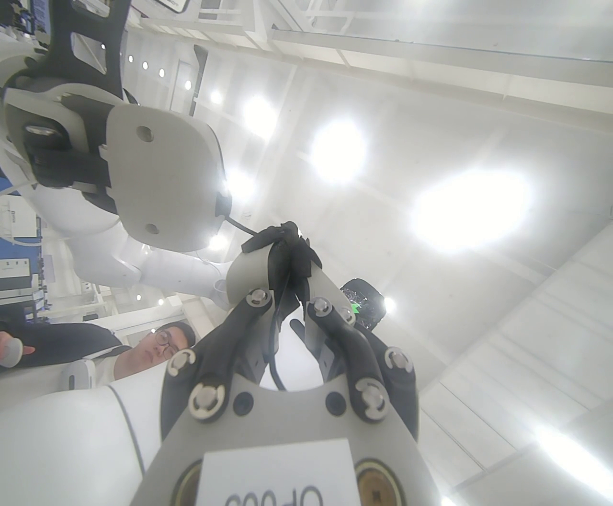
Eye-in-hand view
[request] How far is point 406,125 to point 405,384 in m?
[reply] 5.35
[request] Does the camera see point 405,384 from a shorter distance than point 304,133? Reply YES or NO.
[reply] YES.
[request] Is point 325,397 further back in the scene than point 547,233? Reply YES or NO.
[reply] NO.
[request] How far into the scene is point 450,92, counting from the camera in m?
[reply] 3.94
